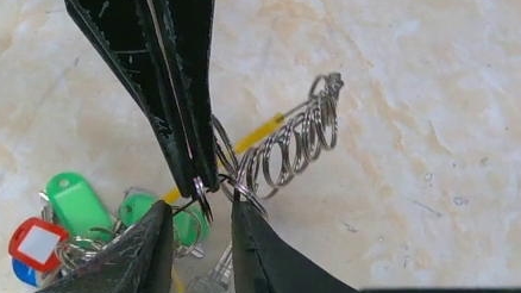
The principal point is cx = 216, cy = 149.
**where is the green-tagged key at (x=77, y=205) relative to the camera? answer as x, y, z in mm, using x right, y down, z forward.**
(-73, 30, 245)

